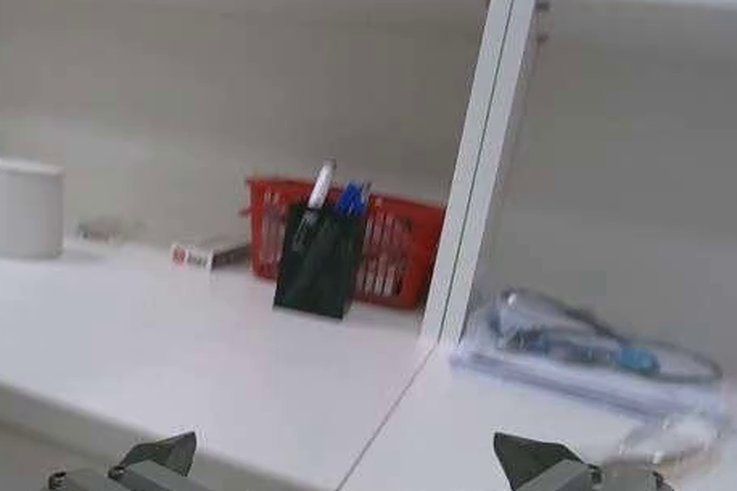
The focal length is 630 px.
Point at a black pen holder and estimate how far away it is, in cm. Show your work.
Pixel: (321, 255)
Endpoints: (309, 311), (330, 205)
Span in the image = sqrt((330 - 309)^2 + (311 - 205)^2) = 108 px
True span: about 10.7 cm
Distance = focal length * true span / span in the image = 630 * 10.7 / 108 = 62.4 cm
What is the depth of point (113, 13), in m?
0.945
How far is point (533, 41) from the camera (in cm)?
63.4
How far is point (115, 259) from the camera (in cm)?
73.2
